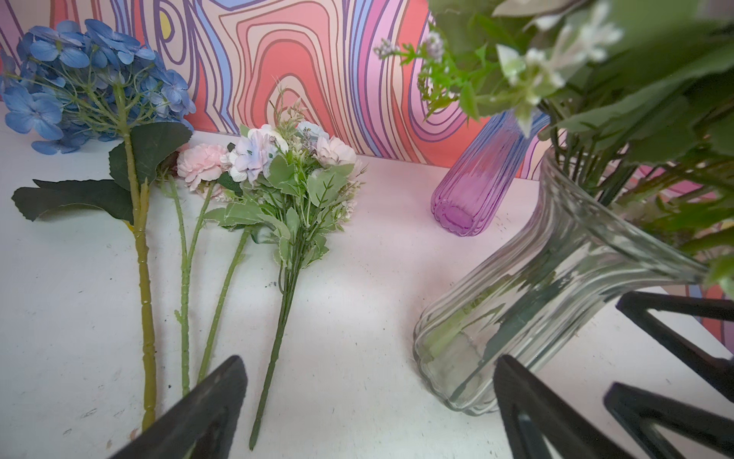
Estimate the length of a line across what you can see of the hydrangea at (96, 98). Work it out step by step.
Real size ≈ 13.1 cm
Opposite edges: (84, 33), (105, 140)
Size in pixels = √((105 - 84)² + (140 - 33)²) = 109 px
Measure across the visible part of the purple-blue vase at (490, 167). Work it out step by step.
Real size ≈ 8.0 cm
Opposite edges: (465, 150), (510, 182)
Size in pixels = √((510 - 465)² + (182 - 150)²) = 55 px
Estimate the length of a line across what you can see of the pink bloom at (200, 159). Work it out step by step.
Real size ≈ 4.5 cm
Opposite edges: (194, 146), (211, 180)
Size in pixels = √((211 - 194)² + (180 - 146)²) = 38 px
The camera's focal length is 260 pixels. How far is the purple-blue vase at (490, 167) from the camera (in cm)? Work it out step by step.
Depth = focal length · real size / size in pixels = 260 · 8.0 / 55 = 37.8 cm
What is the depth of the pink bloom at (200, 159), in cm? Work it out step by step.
Depth = focal length · real size / size in pixels = 260 · 4.5 / 38 = 30.8 cm
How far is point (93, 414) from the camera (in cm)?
18.1
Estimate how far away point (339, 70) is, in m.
0.47
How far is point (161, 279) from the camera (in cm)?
25.6
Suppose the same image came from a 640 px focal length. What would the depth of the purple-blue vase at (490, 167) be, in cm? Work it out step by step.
Depth = focal length · real size / size in pixels = 640 · 8.0 / 55 = 93.1 cm
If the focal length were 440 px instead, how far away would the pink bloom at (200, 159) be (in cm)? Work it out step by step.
Depth = focal length · real size / size in pixels = 440 · 4.5 / 38 = 52.1 cm
